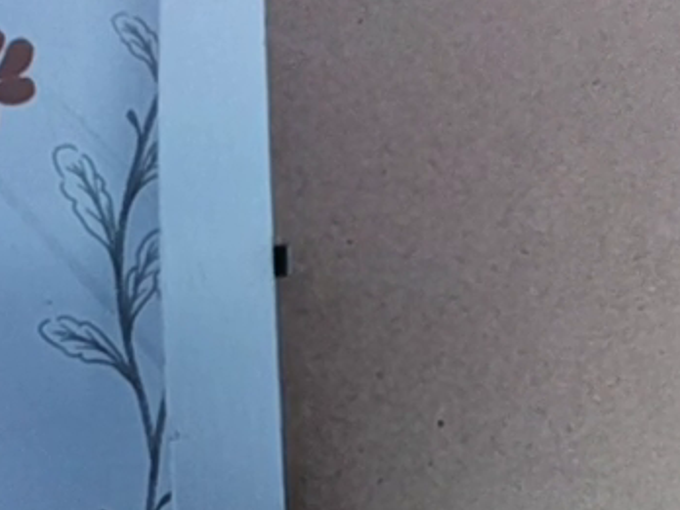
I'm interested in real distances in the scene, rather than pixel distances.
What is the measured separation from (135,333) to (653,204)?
9.2 centimetres

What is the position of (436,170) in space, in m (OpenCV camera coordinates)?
(0.015, -0.014, 0.106)

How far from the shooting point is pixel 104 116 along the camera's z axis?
0.326 feet

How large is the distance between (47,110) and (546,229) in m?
0.083

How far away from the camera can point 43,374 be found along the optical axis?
0.092 m

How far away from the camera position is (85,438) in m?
0.092

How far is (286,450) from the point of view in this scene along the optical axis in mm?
97

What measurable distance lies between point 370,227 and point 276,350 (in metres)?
0.024

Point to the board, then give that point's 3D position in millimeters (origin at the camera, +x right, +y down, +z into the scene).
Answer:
[577, 297], at (40, 7, 108)

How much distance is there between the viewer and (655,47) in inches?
4.65

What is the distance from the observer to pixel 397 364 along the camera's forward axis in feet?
0.331

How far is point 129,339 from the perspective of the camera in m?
0.096

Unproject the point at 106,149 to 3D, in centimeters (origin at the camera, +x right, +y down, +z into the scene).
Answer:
(-3.6, -1.7, 9.9)

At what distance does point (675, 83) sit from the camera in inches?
4.64
